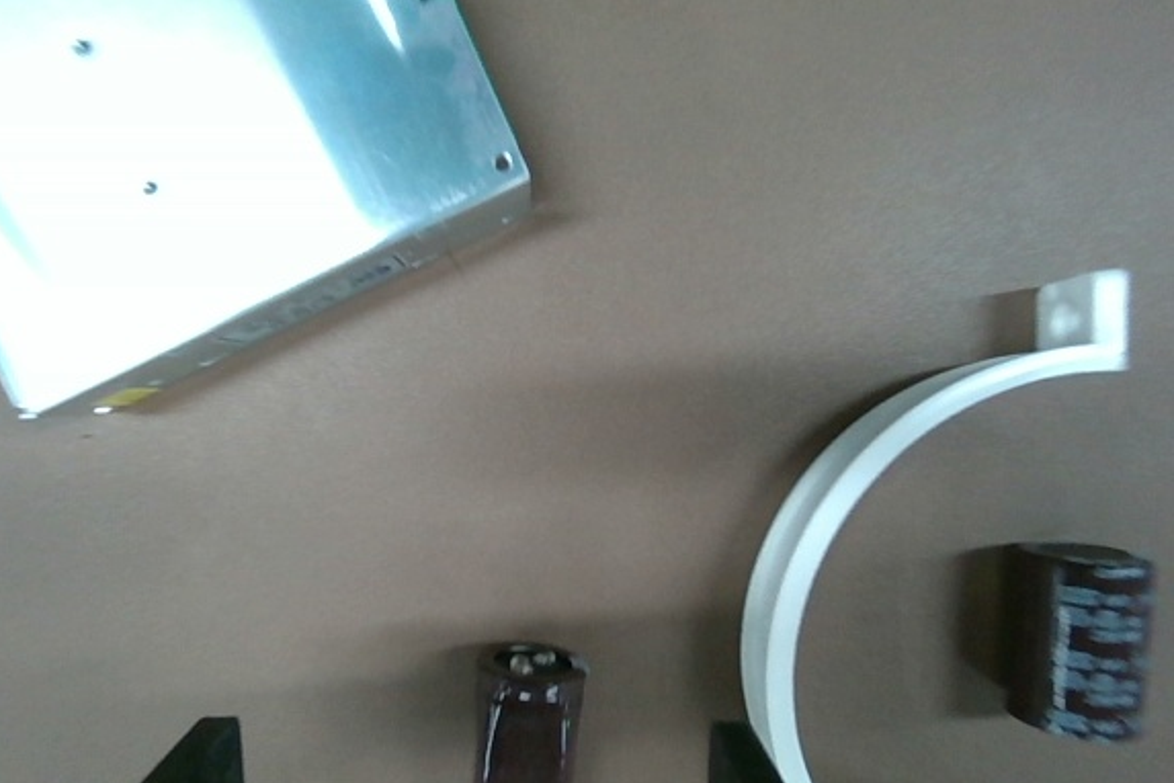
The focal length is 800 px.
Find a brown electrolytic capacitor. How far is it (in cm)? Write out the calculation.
Pixel: (529, 681)
Endpoints: (475, 767), (571, 775)
Span in pixels = √((571 - 475)² + (775 - 767)²) = 96 px
Physical span ≈ 2.5 cm
Distance from the camera = focal length × physical span / span in pixels = 800 × 2.5 / 96 = 20.8 cm
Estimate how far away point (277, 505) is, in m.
0.223
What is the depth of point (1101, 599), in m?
0.197
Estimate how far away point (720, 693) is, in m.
0.228
